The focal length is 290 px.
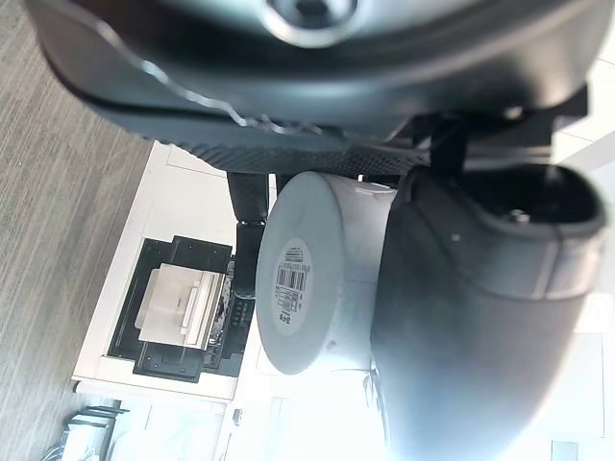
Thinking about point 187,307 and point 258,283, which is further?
point 187,307

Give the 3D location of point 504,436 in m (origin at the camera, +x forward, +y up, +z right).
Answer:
(0.050, -0.033, 0.032)

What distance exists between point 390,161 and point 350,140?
0.107 feet

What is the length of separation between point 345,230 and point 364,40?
0.04 meters

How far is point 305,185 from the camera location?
0.09m

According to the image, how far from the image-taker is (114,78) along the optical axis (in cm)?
4.2

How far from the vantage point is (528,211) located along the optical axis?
0.159 feet

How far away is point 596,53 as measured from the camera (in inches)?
1.54

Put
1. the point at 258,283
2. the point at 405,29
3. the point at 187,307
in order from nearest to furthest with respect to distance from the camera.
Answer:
the point at 405,29 < the point at 258,283 < the point at 187,307

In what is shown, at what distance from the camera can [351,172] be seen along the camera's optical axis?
0.320 feet

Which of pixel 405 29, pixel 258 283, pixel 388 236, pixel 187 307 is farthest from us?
pixel 187 307

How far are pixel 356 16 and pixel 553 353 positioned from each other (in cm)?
5.7

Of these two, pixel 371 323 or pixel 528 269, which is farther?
pixel 371 323

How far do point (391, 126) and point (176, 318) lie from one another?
1284 mm

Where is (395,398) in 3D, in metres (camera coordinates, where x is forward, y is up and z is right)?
(0.060, -0.032, 0.016)

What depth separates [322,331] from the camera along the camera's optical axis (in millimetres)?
72

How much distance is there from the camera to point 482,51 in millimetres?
36

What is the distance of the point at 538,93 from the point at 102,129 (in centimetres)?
169.8

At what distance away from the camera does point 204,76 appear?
0.133ft

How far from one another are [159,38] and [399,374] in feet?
0.23

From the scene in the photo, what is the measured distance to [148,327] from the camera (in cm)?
113.2

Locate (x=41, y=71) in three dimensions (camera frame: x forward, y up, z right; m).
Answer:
(0.944, 0.595, -0.943)

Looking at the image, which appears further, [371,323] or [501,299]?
[371,323]
